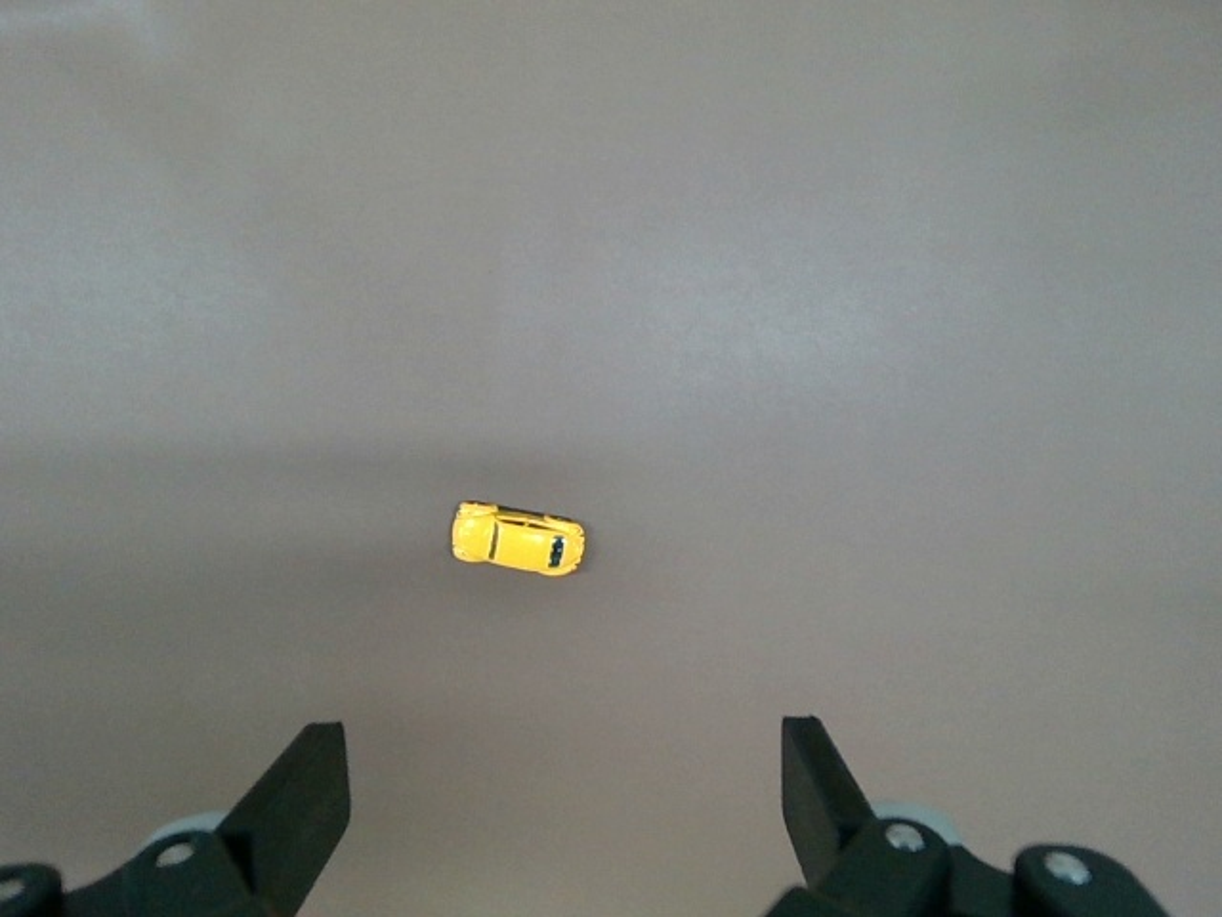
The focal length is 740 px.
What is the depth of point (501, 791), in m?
0.64
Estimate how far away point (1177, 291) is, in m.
0.57
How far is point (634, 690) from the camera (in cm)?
62.4
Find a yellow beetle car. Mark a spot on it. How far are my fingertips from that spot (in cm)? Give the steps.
Where the fingertips would meet: pixel (566, 730), depth ≈ 16.4 cm
Yellow beetle car: pixel (516, 539), depth ≈ 57.4 cm
Forward = object depth - fingertip depth = 57.4 - 16.4 = 41.0 cm
Right of the fingertips ≈ -6.6 cm
Down from the fingertips ≈ 0.1 cm
Distance = √(forward² + right² + down²) = √(41.0² + (-6.6)² + 0.1²) = 41.5 cm
